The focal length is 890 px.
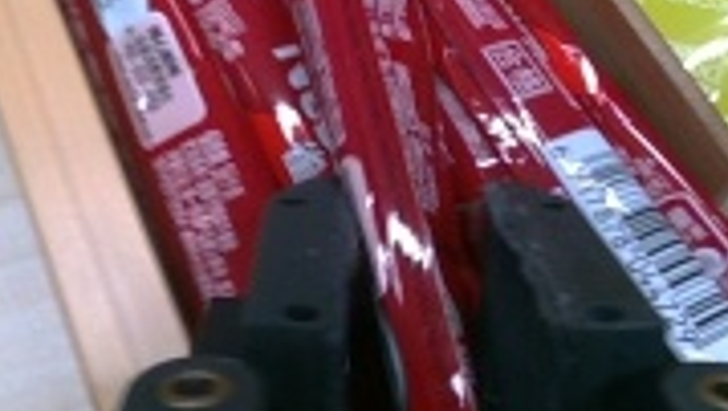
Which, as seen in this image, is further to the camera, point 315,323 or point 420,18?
point 420,18

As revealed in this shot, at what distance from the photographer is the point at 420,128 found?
102 mm

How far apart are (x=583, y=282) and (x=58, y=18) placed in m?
0.078

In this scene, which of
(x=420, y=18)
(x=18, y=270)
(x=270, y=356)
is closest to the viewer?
(x=270, y=356)

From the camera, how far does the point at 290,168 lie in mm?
117

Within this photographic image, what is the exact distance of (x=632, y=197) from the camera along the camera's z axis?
0.366 ft

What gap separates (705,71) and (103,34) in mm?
101

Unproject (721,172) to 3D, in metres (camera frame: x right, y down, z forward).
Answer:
(0.045, -0.004, 0.111)

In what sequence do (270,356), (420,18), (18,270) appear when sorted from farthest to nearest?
(18,270)
(420,18)
(270,356)

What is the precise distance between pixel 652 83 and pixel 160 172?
0.216ft

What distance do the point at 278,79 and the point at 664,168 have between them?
0.053 metres

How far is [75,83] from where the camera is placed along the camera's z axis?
0.112 metres

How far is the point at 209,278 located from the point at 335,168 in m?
0.023

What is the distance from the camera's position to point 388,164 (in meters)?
0.095

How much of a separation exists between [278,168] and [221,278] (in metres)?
0.017

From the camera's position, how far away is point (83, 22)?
0.406 ft

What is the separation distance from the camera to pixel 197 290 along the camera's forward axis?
112 millimetres

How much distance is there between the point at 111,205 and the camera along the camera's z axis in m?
0.105

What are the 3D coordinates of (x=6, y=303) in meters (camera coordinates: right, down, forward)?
(-0.073, 0.020, 0.177)

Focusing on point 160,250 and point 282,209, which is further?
point 160,250

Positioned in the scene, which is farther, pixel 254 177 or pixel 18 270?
pixel 18 270

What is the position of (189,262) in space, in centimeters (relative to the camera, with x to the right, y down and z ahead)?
(-2.3, 0.7, 11.3)

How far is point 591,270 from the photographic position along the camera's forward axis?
80 mm
